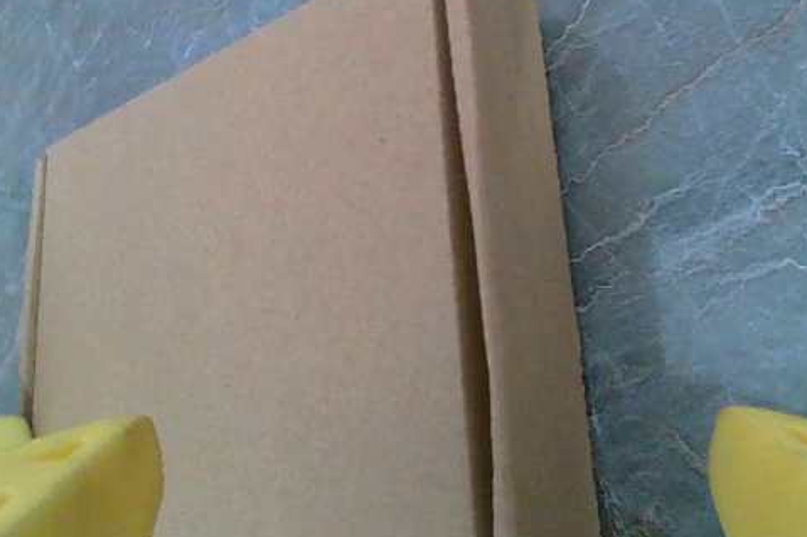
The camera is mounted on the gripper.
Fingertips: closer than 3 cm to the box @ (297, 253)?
no
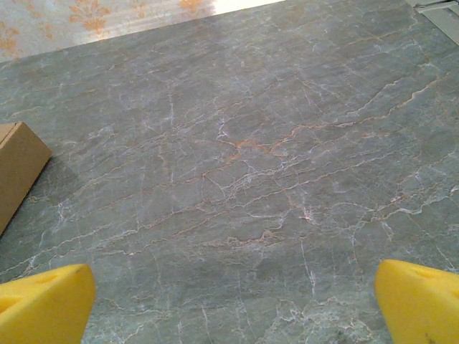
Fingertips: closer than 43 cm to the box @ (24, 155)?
yes
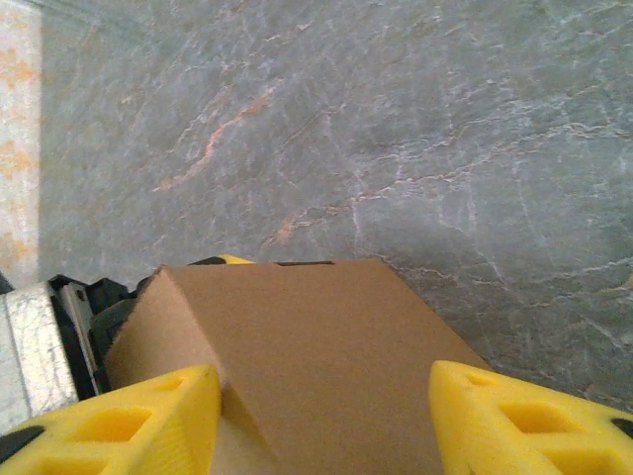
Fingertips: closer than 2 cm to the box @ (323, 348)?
no
